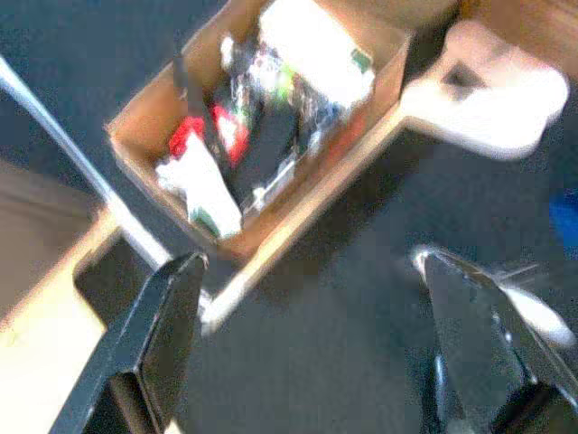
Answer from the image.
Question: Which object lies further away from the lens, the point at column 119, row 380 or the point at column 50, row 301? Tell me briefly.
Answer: The point at column 50, row 301, I'd say.

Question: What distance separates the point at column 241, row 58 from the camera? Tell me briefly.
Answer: 65.4 cm, roughly.

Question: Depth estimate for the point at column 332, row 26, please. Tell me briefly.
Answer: Estimated at 64.7 cm.

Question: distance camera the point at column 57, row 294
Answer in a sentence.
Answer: It's roughly 82.5 cm from the lens.

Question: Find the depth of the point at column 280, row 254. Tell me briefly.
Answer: 71.8 cm or so.

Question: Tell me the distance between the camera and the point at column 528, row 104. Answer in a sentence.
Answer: It's 68.7 cm away.

